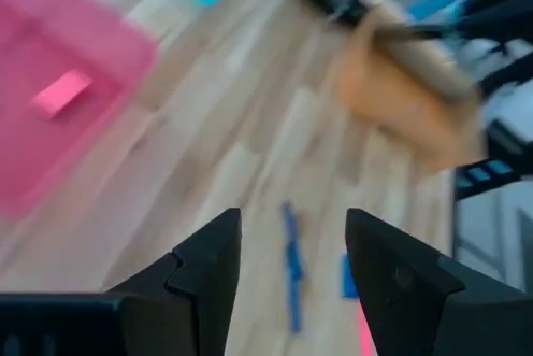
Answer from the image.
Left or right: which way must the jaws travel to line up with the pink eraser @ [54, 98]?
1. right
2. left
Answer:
2. left
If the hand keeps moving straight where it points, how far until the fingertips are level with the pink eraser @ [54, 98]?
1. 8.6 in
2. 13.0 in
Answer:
1. 8.6 in
